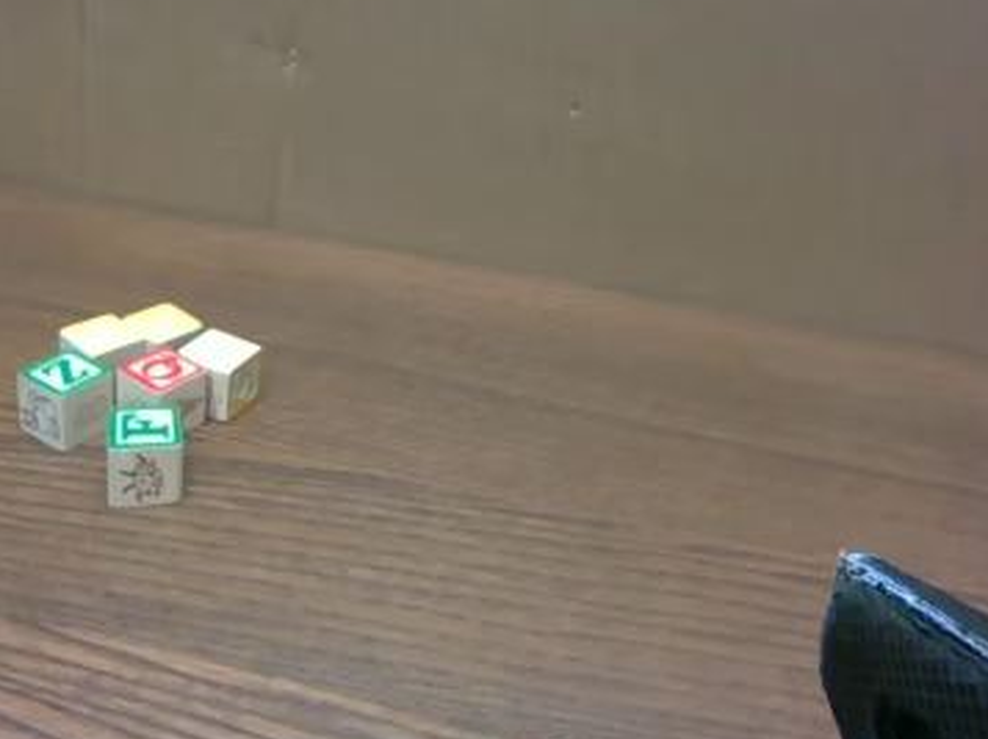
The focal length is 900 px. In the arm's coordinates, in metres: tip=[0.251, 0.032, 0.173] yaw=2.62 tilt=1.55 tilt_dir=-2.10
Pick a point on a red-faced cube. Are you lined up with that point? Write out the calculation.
Red-faced cube: pixel (161, 377)
Where the gripper would land if lowered straight down: below the image
Offset right in the image ≈ -0.084 m
Offset up in the image ≈ 0.276 m
Image right, in the arm's axes = (cos(yaw), sin(yaw)) = (cos(2.62), sin(2.62)) = (-0.867, 0.498)
Image up, in the arm's axes = (-sin(yaw), cos(yaw)) = (-0.498, -0.867)
Move = offset right × image right + offset up × image up = -0.084 × (-0.867, 0.498) + 0.276 × (-0.498, -0.867) = (-0.065, -0.281) m
New position = tip + move = (0.251, 0.032) + (-0.065, -0.281) = (0.186, -0.249) m
Length of the move = √((-0.065)² + (-0.281)²) = 0.288 m
Lined up (within 0.02 m)? 0.288 ≥ 0.02, so no
